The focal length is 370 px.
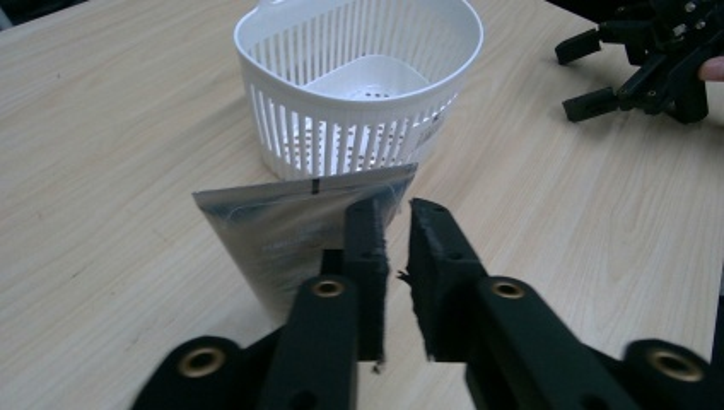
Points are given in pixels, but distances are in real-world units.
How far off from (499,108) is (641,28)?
14.4cm

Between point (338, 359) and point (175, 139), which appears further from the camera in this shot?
point (175, 139)

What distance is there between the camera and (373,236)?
0.082 metres

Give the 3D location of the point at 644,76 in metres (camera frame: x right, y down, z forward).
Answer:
(0.238, -0.109, 0.310)

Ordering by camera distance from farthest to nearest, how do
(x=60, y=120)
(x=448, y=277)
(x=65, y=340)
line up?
(x=60, y=120) → (x=65, y=340) → (x=448, y=277)

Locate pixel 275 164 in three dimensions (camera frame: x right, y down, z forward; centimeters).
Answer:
(-6.0, -2.8, 25.7)

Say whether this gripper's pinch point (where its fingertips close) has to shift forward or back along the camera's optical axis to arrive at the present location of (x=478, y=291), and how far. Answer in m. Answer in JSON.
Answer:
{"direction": "back", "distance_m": 0.041}

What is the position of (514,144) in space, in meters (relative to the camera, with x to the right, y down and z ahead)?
(0.136, -0.055, 0.331)

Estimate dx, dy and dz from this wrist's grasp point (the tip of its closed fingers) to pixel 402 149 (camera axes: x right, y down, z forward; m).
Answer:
(0.016, -0.043, 0.121)

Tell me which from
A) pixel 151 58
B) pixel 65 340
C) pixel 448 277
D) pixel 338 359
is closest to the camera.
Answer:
pixel 338 359

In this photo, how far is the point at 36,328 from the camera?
7.91 inches

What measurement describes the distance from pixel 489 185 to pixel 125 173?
27.4cm

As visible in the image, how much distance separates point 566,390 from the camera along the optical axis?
0.160 feet

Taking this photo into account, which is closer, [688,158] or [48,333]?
[48,333]

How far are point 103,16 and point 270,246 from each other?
38.4cm

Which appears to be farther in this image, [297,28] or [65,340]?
[297,28]

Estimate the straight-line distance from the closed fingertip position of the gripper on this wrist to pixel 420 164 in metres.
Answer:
0.197

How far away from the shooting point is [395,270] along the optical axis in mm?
247

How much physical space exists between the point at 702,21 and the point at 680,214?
15.4cm

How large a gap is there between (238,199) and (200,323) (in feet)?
0.481

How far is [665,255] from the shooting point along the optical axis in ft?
0.923

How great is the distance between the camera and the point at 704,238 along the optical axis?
295 mm

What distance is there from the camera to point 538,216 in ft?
0.944

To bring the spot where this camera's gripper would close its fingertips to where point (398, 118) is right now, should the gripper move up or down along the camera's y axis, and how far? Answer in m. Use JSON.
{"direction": "up", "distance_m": 0.055}

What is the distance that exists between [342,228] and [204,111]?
0.839ft

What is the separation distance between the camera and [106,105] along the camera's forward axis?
29.6cm

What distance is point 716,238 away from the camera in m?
0.296
